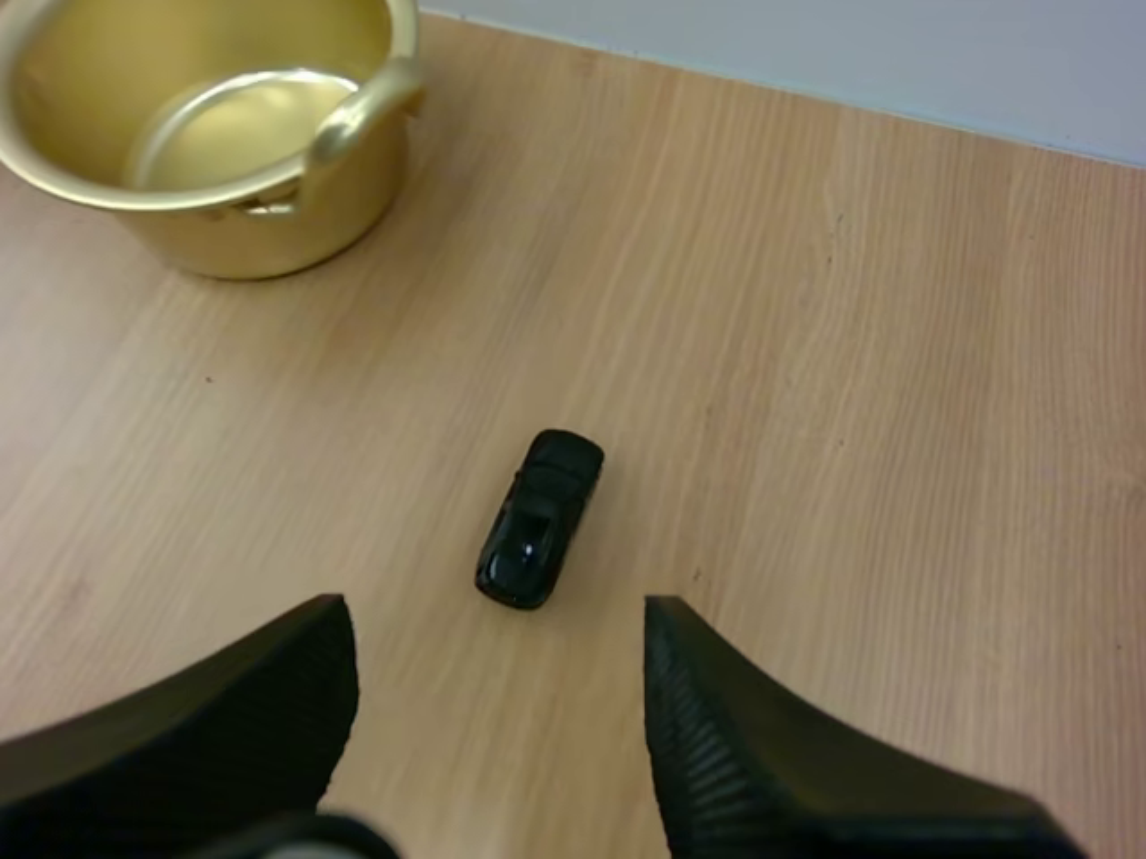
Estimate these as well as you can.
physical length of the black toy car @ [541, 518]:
67 millimetres
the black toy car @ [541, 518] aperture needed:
27 millimetres
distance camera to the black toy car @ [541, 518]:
240 millimetres
